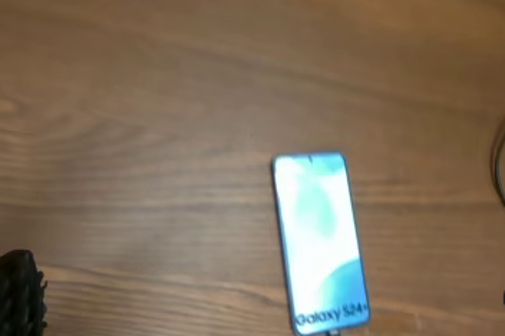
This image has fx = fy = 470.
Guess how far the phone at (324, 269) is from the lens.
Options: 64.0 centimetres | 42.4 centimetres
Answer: 42.4 centimetres
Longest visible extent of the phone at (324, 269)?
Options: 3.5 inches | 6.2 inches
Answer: 6.2 inches
